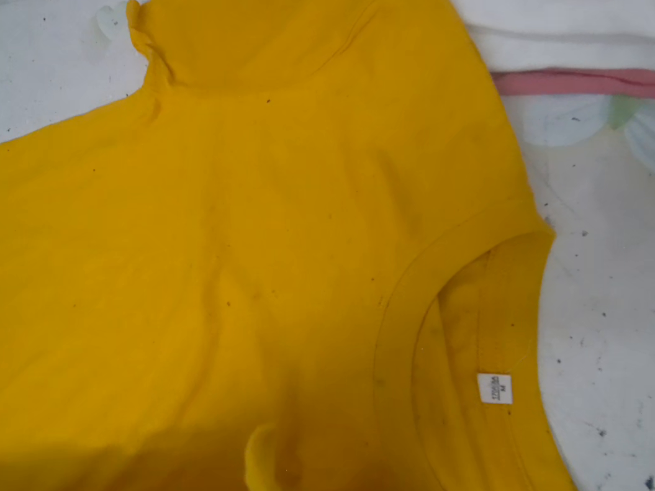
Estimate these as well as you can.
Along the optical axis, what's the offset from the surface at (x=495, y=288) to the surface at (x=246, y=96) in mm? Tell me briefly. 59 mm farther.
